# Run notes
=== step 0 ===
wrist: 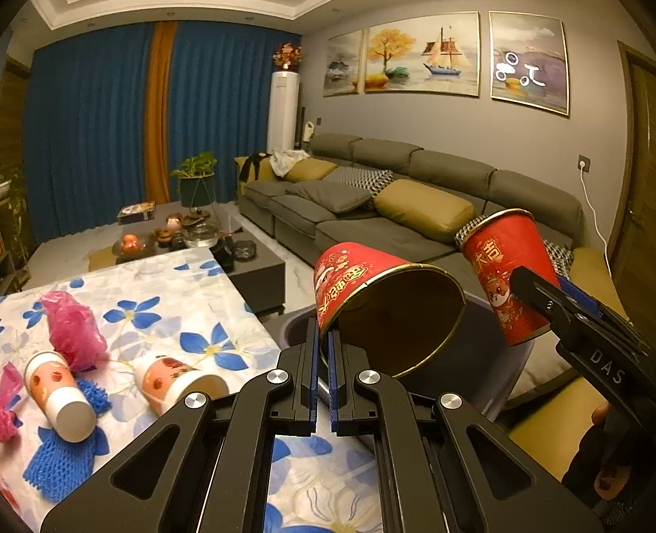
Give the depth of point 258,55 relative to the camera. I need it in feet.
8.0ft
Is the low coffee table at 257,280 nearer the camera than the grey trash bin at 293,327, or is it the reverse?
the grey trash bin
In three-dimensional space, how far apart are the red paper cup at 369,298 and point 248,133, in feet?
11.0ft
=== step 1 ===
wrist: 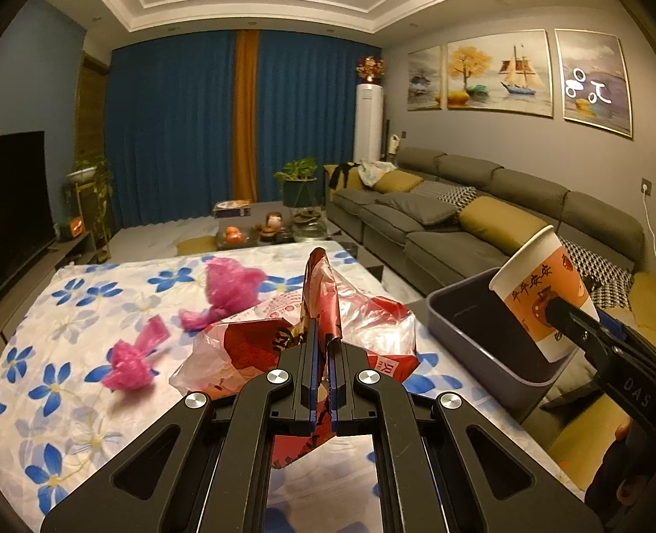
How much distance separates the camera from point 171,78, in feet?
6.7ft
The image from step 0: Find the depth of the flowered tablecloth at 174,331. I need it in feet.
1.0ft
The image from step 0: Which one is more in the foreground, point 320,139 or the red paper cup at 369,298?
the red paper cup at 369,298
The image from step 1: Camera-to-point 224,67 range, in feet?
7.4ft
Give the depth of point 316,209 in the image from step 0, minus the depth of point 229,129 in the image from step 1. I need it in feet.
-3.1ft
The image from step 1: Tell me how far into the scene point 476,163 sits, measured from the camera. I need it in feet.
5.9ft
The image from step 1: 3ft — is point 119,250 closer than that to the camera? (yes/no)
no
